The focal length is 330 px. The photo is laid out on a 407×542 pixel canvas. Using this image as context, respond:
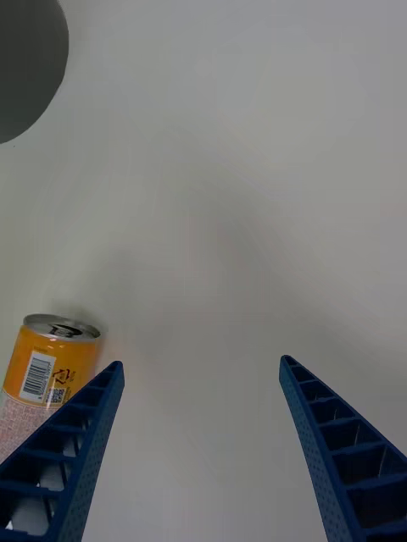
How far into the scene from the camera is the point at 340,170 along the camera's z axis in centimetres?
20.8

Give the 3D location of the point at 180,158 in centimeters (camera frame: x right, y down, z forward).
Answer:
(-1.6, -8.3, 24.3)

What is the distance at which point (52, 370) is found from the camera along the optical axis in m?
0.204

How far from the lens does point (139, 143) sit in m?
0.254

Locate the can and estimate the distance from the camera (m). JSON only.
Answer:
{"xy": [41, 372], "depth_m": 0.202}

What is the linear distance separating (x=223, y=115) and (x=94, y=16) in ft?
0.511

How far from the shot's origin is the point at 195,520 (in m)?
0.216

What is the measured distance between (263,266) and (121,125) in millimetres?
158

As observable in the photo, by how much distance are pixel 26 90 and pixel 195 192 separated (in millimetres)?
165

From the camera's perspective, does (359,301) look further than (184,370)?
No

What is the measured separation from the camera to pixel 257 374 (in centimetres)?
21.3

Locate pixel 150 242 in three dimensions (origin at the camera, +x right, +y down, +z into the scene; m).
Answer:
(-0.038, -0.021, 0.244)

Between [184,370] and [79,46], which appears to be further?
[79,46]

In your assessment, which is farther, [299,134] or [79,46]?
[79,46]

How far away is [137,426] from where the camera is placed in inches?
9.22

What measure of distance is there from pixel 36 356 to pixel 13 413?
38 millimetres

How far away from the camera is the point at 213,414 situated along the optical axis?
219 millimetres

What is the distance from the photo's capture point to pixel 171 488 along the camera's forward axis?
223mm
